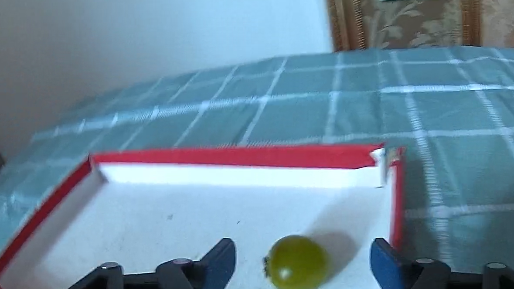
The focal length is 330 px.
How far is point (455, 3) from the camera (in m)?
0.686
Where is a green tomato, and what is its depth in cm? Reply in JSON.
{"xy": [297, 263], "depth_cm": 16.7}
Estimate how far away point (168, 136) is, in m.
0.380
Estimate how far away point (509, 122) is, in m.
0.284
